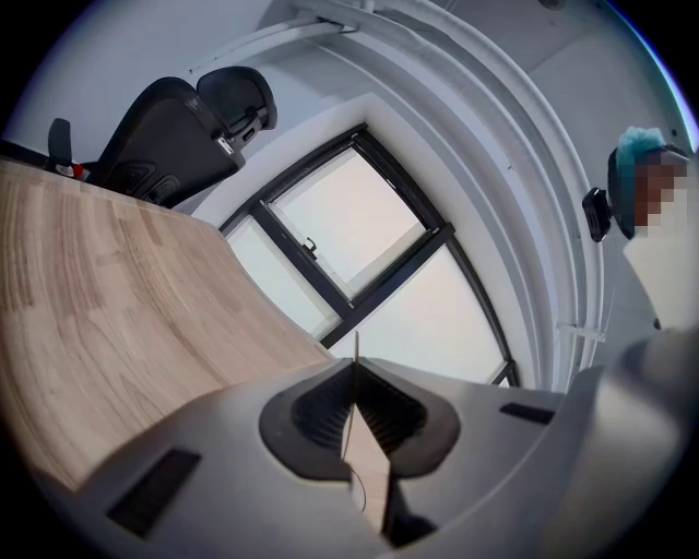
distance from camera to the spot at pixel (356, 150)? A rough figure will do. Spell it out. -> Eight hundred ninety millimetres
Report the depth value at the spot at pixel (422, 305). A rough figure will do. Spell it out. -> One thousand eighty millimetres
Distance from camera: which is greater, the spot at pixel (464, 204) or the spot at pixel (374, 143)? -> The spot at pixel (374, 143)
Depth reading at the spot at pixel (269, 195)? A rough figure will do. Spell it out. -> Eight hundred twenty-eight millimetres
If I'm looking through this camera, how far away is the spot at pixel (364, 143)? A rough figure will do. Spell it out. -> Eight hundred seventy-one millimetres
